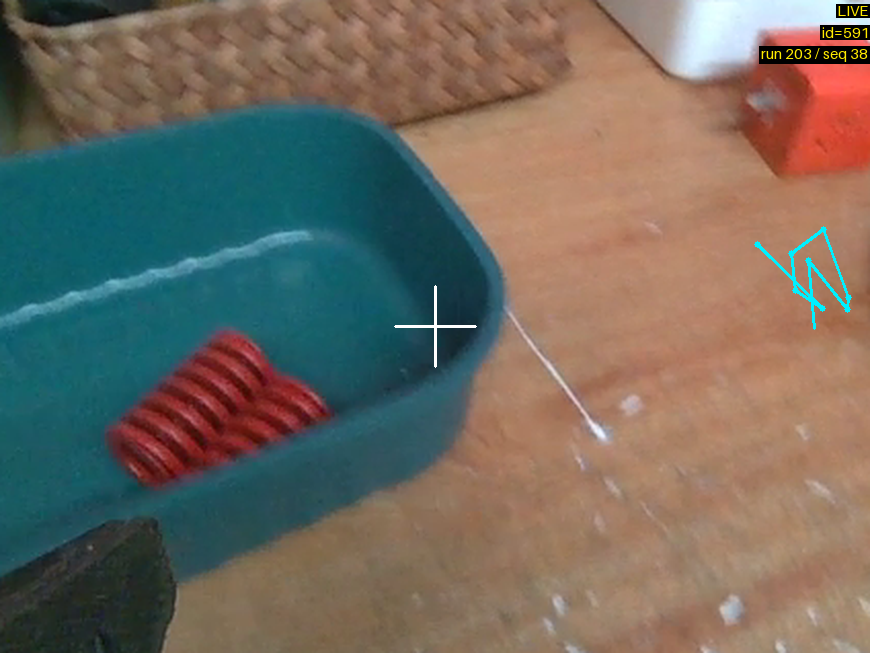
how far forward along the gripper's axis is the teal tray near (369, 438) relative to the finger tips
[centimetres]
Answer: Around 11.8 cm.
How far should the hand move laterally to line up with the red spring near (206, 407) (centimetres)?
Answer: 11.4 cm to the left.
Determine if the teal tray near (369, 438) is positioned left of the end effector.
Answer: Yes.
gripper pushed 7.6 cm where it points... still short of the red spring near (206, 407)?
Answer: Yes.
